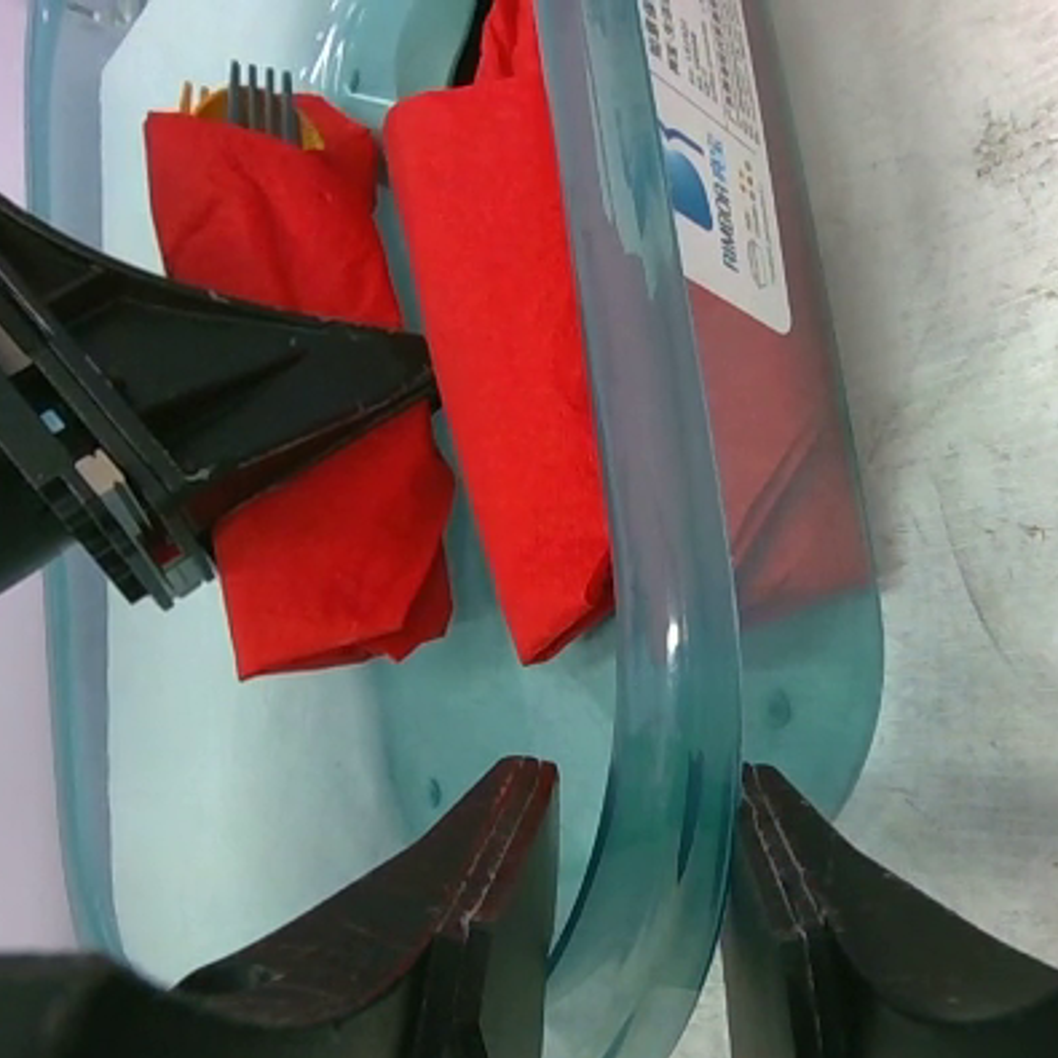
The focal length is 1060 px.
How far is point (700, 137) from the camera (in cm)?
16.3
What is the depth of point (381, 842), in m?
0.330
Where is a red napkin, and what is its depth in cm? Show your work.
Pixel: (470, 148)
Opposite edges: (460, 88), (548, 657)
Size in pixels = sqrt((548 - 460)^2 + (657 - 88)^2) = 576 px
Real size ≈ 14.2 cm
Depth = focal length * real size / size in pixels = 1060 * 14.2 / 576 = 26.1 cm
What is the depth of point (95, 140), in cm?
55.6
